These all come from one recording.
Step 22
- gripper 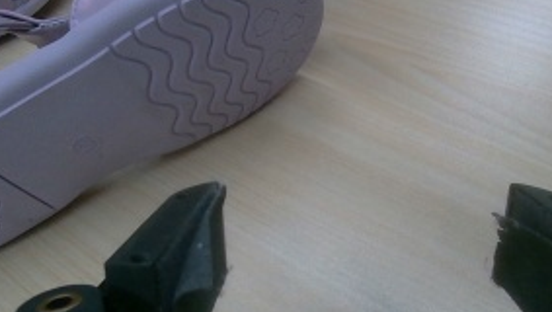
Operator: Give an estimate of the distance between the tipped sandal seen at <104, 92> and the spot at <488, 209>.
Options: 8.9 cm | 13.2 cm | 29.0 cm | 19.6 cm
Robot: 13.2 cm
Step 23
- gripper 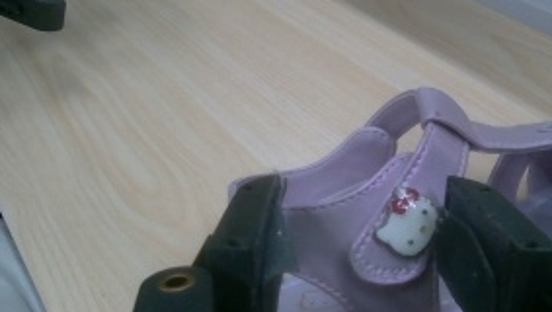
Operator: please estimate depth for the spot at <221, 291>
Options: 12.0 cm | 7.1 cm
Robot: 7.1 cm
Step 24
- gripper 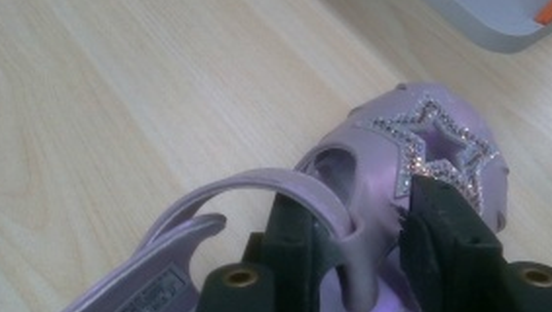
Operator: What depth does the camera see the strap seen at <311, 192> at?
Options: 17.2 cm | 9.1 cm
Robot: 9.1 cm
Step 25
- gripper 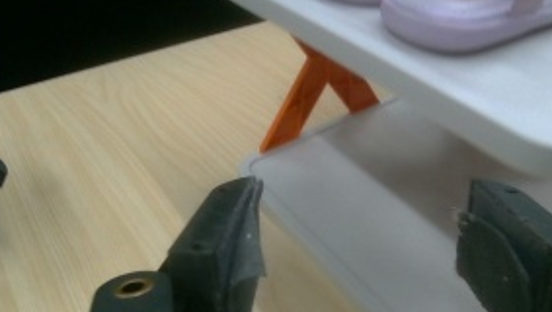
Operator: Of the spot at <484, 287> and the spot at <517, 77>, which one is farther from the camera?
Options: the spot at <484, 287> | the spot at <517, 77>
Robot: the spot at <517, 77>
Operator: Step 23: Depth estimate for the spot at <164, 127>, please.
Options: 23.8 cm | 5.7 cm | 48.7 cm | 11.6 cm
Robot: 23.8 cm
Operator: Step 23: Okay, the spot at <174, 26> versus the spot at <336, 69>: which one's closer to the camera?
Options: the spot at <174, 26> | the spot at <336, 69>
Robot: the spot at <336, 69>
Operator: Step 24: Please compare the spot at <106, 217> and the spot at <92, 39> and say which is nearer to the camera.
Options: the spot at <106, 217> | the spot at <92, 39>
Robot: the spot at <106, 217>
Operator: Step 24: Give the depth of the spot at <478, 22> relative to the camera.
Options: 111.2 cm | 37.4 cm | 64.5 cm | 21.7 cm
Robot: 21.7 cm
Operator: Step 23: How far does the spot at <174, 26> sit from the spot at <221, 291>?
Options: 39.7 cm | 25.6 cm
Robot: 25.6 cm
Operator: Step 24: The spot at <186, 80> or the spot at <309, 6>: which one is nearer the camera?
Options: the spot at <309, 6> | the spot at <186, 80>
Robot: the spot at <186, 80>
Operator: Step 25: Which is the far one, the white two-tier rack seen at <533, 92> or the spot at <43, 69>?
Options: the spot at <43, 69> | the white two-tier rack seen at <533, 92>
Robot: the spot at <43, 69>
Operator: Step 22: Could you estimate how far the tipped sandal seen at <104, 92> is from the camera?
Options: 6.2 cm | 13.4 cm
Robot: 13.4 cm
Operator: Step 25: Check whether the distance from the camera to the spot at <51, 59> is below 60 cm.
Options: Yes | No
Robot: No
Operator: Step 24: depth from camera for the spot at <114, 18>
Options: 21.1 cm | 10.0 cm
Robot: 21.1 cm
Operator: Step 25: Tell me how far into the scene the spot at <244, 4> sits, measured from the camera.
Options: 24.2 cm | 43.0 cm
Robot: 24.2 cm
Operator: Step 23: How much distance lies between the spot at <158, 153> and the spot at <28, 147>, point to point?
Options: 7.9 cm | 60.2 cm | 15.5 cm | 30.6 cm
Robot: 7.9 cm
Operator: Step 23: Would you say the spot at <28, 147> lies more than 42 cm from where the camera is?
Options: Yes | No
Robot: No
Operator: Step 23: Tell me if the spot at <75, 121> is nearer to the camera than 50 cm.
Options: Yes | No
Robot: Yes
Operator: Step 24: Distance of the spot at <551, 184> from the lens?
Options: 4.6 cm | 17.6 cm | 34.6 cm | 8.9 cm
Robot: 17.6 cm
